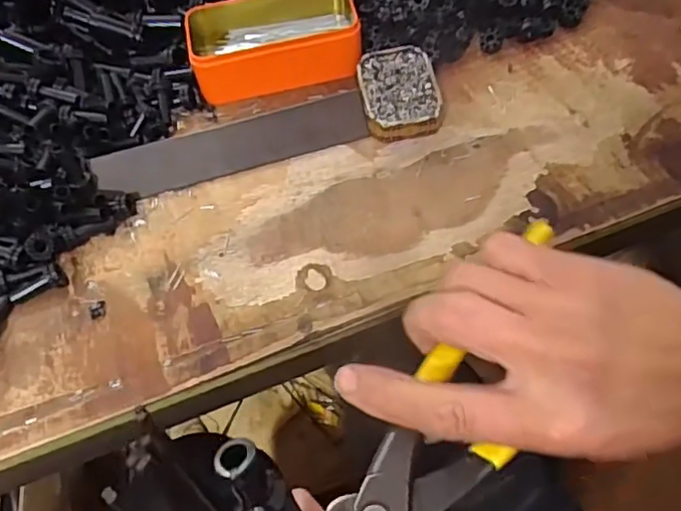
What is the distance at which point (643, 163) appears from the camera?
1.481ft

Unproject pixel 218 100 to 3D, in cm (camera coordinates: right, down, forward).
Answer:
(-10.5, -13.3, 52.1)

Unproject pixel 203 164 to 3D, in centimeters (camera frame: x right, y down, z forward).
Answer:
(-10.7, -7.1, 47.6)

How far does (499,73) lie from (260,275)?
26.9 centimetres

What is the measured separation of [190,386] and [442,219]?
21.0 cm

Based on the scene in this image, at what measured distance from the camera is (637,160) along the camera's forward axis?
45.3cm

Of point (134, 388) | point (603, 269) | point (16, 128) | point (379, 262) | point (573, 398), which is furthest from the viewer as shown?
point (16, 128)

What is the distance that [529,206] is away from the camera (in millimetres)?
440

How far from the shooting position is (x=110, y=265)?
444 mm

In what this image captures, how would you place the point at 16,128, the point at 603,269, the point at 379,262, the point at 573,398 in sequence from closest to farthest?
the point at 573,398 < the point at 603,269 < the point at 379,262 < the point at 16,128

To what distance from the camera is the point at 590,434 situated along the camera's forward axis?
0.701 ft

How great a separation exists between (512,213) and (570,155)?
0.072 metres

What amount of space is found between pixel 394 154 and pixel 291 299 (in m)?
0.147

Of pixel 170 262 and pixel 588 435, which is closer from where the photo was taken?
pixel 588 435

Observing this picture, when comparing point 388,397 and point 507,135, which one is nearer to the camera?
point 388,397

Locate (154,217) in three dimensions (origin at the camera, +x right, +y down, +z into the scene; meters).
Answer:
(-0.142, -0.029, 0.463)

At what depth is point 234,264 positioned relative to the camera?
0.438m

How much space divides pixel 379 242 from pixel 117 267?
19.2 cm

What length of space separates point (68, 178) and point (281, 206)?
0.522 ft

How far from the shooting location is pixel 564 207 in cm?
43.7

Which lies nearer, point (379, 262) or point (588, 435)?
point (588, 435)

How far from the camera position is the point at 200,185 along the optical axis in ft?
1.567

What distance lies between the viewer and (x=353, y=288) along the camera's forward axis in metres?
0.417
